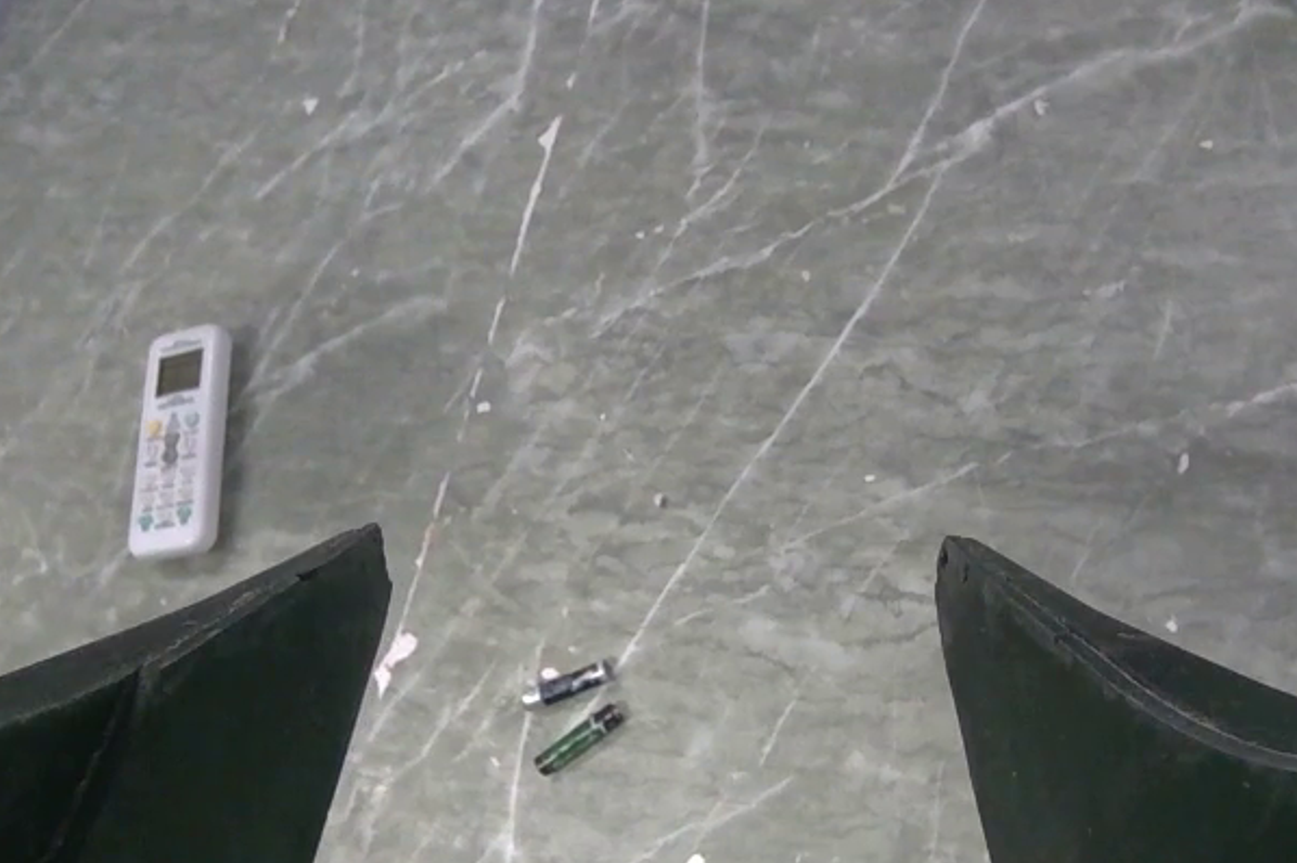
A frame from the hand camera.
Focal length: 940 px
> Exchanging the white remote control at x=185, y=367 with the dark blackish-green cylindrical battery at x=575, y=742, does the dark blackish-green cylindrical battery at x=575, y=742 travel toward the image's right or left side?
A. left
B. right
A. left
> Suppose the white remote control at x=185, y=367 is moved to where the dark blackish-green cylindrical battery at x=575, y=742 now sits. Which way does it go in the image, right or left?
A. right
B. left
A. right
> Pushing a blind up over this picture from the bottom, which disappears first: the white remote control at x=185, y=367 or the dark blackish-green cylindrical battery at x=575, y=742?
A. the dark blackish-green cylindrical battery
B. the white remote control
A. the dark blackish-green cylindrical battery
